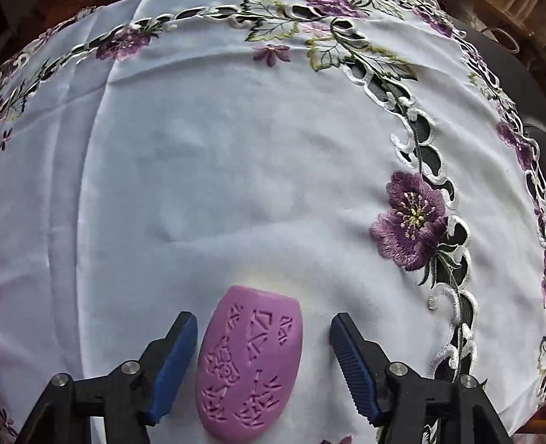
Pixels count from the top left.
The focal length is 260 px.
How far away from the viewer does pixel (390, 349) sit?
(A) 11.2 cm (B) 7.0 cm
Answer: A
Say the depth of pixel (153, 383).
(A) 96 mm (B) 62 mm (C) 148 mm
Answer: B
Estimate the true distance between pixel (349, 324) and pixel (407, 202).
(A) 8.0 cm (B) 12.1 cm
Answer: A
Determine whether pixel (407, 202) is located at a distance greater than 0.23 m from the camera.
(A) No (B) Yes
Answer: A
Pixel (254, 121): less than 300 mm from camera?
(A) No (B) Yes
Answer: B
